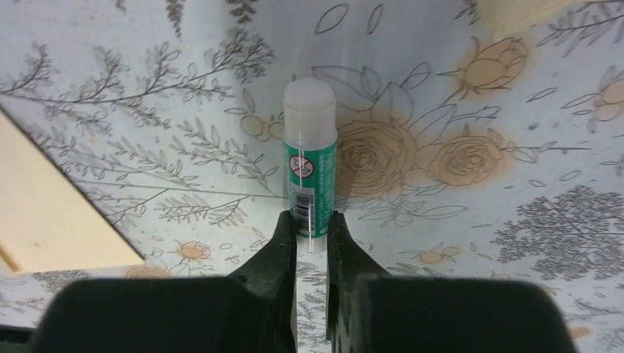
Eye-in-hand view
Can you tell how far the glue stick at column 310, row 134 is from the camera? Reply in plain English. Somewhere near 10.3 centimeters.
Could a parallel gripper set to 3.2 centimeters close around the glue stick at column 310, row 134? Yes.
